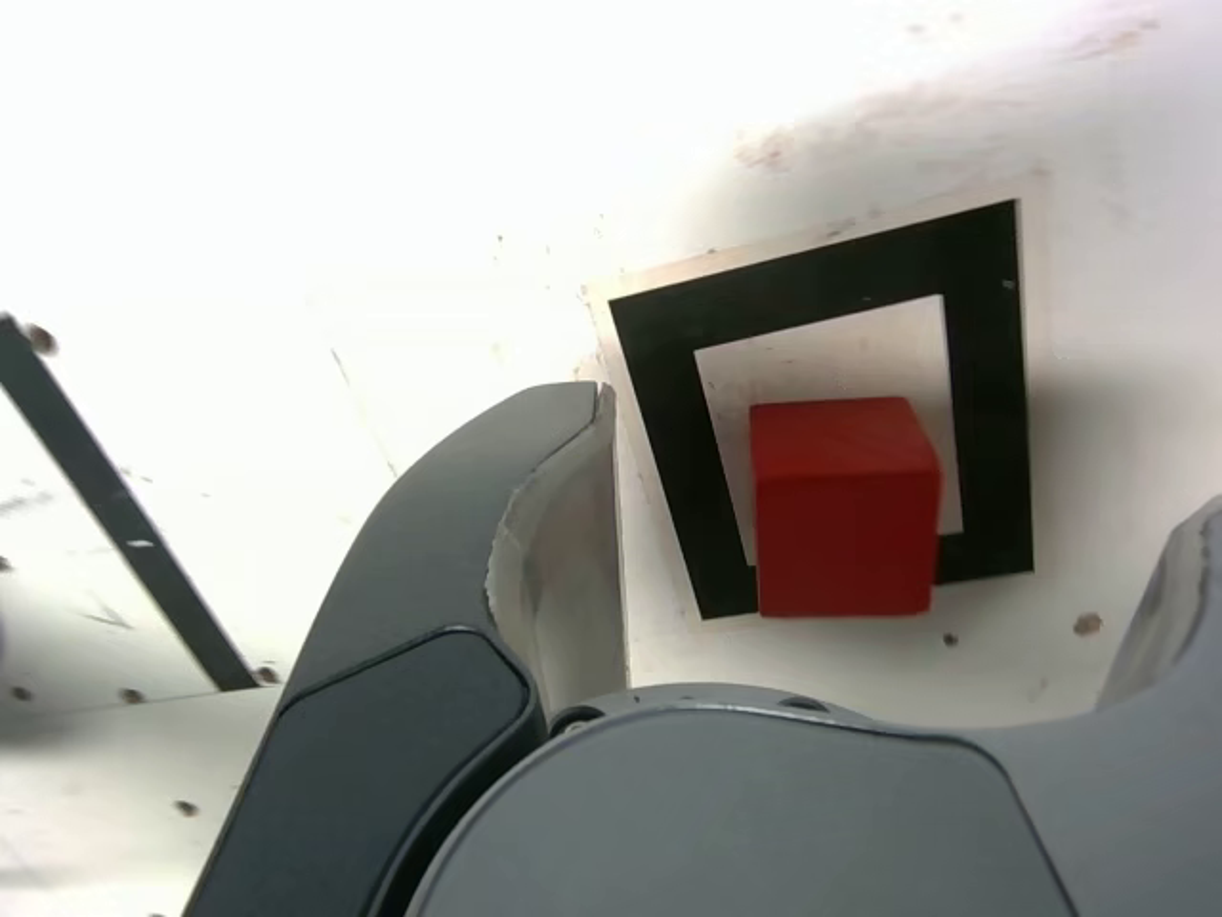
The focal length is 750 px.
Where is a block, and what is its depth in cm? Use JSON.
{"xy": [846, 476], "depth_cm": 16.3}
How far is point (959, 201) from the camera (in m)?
0.169
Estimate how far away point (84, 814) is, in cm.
33.5
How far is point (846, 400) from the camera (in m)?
0.194
